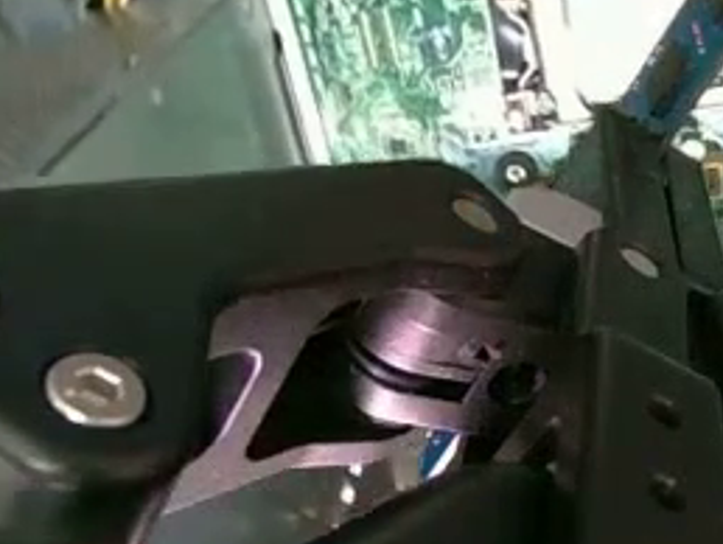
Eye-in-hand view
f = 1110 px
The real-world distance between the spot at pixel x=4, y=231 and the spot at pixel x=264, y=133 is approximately 20.5 centimeters.
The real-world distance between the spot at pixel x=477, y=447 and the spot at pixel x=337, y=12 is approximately 19.0 centimeters.
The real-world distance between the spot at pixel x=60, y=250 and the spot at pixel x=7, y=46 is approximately 20.3 centimeters.
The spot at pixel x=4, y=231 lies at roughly 8.8 centimeters from the camera.
